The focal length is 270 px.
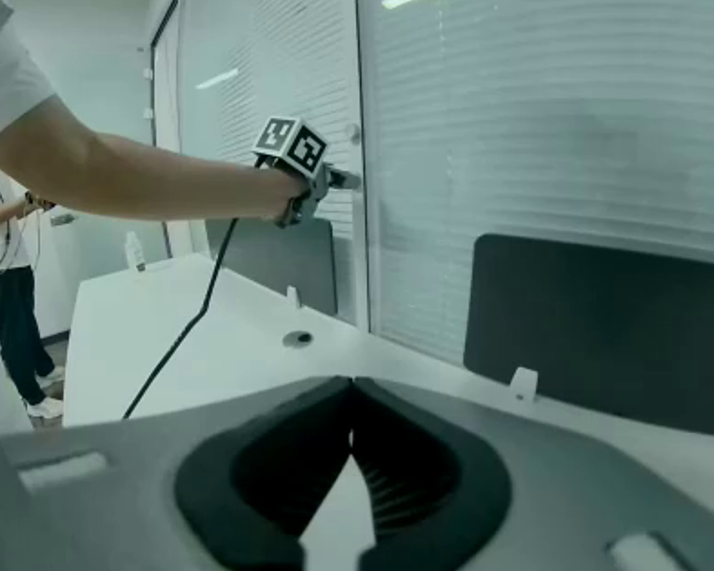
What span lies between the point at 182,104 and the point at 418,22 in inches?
50.49

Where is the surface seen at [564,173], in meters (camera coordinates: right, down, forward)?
(0.275, -0.138, 0.291)

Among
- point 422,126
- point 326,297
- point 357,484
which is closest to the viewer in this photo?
point 357,484

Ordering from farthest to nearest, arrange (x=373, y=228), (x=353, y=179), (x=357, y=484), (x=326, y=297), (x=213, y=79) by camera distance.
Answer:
1. (x=213, y=79)
2. (x=326, y=297)
3. (x=373, y=228)
4. (x=353, y=179)
5. (x=357, y=484)

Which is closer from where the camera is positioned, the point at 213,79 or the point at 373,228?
the point at 373,228

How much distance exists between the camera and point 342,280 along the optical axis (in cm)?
61.7

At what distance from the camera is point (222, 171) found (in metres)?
0.301

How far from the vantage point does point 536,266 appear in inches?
12.78

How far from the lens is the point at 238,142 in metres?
0.753

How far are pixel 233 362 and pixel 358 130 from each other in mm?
516

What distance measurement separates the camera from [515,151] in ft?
1.060

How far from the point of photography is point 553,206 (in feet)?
1.032

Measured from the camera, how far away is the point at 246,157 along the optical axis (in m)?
0.747

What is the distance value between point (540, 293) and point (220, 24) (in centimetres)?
123.8

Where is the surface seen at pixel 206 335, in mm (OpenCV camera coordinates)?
(-356, 126, 609)

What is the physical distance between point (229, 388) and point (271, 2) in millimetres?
932

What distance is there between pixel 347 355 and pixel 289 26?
77.1cm

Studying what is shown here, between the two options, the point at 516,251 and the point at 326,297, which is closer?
the point at 516,251

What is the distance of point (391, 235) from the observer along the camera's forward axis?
0.504m

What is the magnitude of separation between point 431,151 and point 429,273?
8.22 inches

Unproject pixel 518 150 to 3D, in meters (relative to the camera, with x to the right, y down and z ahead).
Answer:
(0.227, -0.181, 0.318)

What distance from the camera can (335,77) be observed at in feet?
1.484

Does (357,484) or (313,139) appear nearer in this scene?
(357,484)
